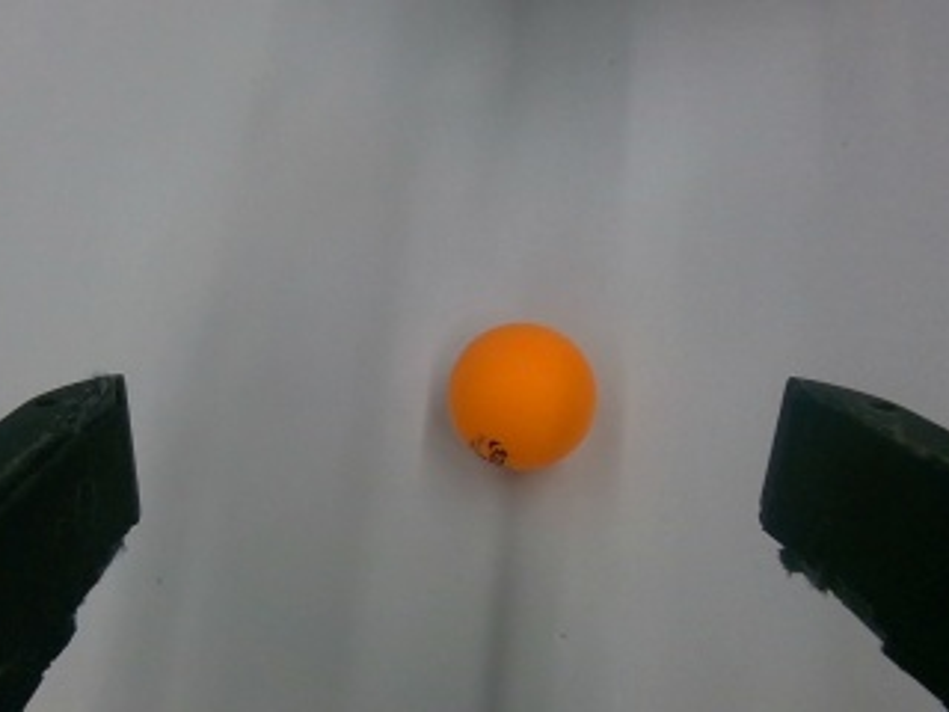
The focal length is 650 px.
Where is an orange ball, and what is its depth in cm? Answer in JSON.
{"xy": [520, 384], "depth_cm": 16.4}
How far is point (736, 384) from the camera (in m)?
0.187
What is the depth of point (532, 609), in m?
0.184
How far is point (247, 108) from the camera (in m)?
0.253
